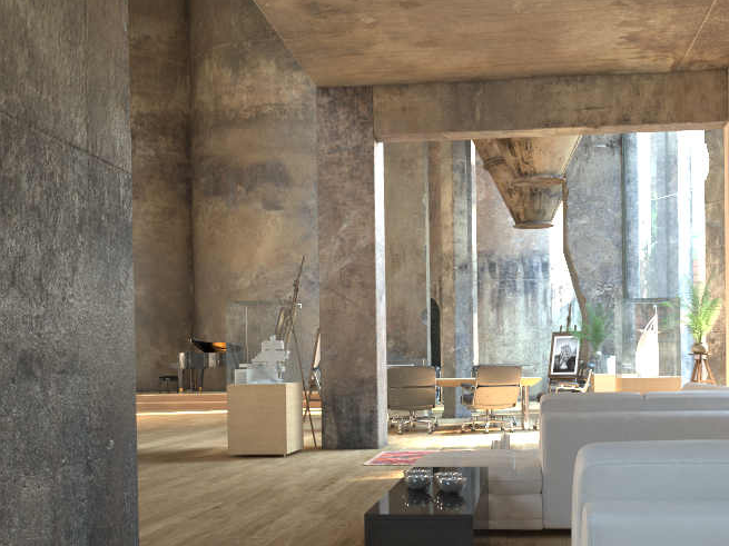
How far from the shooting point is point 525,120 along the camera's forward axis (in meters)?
10.3

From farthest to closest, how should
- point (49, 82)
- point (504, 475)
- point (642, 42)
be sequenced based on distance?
1. point (642, 42)
2. point (504, 475)
3. point (49, 82)

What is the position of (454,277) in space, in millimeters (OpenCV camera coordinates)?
(1509, 80, 16383)

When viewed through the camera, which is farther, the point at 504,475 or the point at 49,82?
the point at 504,475

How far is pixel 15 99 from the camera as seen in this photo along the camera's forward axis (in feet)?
10.1

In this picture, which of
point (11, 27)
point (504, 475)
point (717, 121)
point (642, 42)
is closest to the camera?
point (11, 27)

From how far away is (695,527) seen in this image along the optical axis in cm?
154

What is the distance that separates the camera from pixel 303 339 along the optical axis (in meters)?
24.3

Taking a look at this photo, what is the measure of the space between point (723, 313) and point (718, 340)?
0.41 meters

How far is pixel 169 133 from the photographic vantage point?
2644 centimetres

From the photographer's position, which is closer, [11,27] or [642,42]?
[11,27]

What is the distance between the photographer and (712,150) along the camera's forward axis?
14.3 metres

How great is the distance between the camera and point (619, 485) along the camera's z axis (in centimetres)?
168

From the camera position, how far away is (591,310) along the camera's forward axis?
619 inches

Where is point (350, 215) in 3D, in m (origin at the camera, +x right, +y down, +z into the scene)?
(-0.15, -0.60, 10.54)

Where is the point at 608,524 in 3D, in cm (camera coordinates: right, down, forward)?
(40, 42, 157)

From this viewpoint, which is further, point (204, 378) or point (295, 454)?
point (204, 378)

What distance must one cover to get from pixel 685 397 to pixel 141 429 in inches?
433

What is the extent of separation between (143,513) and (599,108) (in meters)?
6.55

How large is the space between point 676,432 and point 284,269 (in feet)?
66.0

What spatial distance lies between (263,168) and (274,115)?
134 centimetres

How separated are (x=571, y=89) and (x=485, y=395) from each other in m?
4.00

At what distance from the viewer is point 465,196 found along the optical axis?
54.7 ft
